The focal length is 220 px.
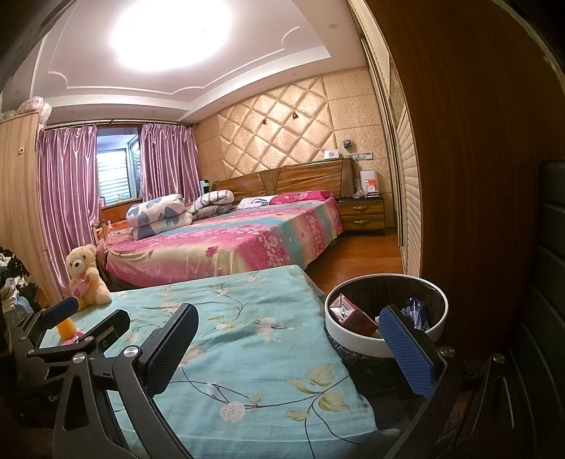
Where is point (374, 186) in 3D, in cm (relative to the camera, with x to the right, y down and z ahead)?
(94.5, -60.4, 216.2)

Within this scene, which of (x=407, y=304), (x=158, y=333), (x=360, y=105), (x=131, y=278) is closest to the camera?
(x=158, y=333)

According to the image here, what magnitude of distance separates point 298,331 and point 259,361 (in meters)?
0.078

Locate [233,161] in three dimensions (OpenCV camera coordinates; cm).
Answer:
(-76.9, -116.9, 293.6)

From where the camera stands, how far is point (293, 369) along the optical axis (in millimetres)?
241

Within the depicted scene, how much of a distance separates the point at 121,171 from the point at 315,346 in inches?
141.37

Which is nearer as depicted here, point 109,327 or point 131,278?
point 109,327

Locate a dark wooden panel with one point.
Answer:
[476,176]

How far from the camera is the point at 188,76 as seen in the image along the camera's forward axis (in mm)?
1868

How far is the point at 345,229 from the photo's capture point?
224.7 cm

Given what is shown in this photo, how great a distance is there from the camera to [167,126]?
2543 mm

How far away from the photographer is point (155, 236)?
4.768 ft

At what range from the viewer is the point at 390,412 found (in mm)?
169

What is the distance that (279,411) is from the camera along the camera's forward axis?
18.3cm

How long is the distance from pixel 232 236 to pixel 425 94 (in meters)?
0.900

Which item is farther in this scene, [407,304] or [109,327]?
[407,304]

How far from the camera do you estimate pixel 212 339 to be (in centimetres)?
30.8

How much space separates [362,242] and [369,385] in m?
1.897
